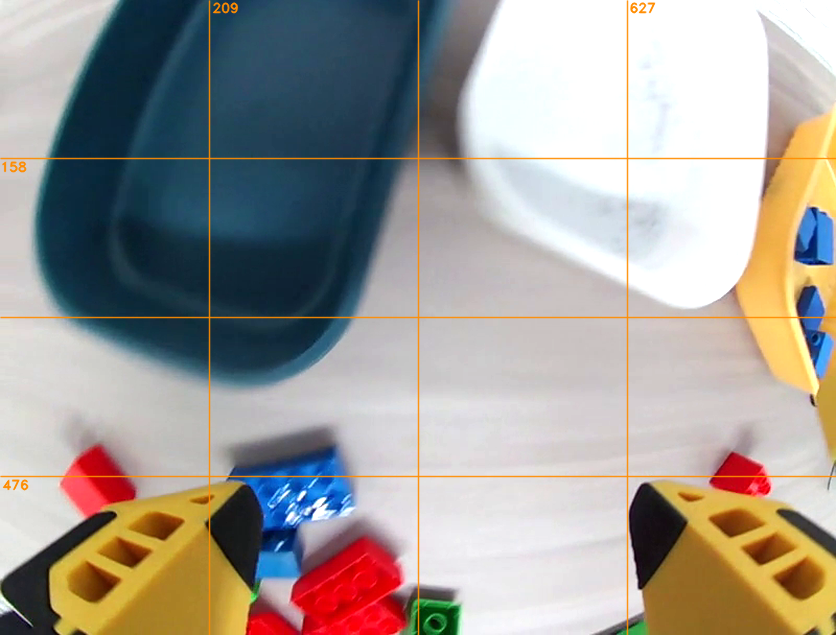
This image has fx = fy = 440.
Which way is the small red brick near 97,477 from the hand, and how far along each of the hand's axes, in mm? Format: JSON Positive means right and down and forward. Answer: {"right_mm": -195, "down_mm": 84, "forward_mm": 59}
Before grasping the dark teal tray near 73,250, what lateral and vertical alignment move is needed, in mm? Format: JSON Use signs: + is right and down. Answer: {"right_mm": -174, "down_mm": -40}
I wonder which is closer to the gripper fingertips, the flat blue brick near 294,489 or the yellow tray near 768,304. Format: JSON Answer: {"estimate": "flat blue brick"}
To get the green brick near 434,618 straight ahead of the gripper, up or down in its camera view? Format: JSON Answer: {"estimate": "down"}
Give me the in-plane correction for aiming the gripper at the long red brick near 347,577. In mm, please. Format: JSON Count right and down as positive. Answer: {"right_mm": -48, "down_mm": 142}
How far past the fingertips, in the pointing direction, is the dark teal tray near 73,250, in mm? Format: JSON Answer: {"estimate_mm": 93}
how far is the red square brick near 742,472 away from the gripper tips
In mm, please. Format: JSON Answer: {"estimate_mm": 289}
